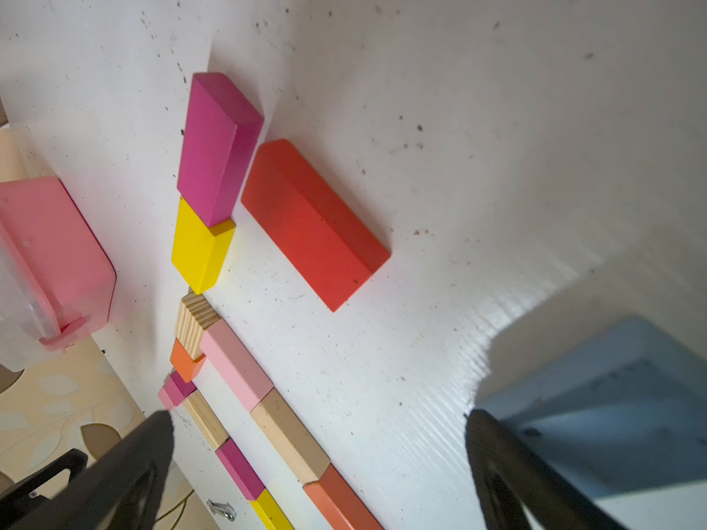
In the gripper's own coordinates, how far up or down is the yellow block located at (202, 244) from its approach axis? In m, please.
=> up: 0.023 m
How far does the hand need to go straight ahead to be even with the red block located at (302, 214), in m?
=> approximately 0.040 m
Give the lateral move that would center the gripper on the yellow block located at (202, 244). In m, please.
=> left: 0.063 m
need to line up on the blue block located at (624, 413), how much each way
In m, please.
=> right: 0.073 m, up: 0.026 m
